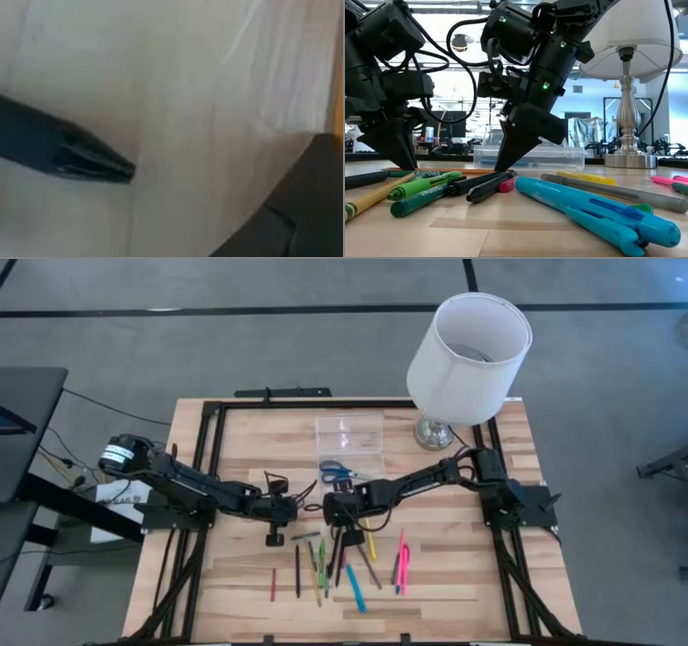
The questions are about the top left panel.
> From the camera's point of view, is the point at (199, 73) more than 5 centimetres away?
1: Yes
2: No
1
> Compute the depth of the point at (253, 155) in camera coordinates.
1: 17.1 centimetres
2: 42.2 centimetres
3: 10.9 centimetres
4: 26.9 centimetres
3
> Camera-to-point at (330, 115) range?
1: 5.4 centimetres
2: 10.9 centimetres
2
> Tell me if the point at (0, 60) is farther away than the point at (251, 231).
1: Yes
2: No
1
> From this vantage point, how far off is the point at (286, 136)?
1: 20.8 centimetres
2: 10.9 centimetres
2
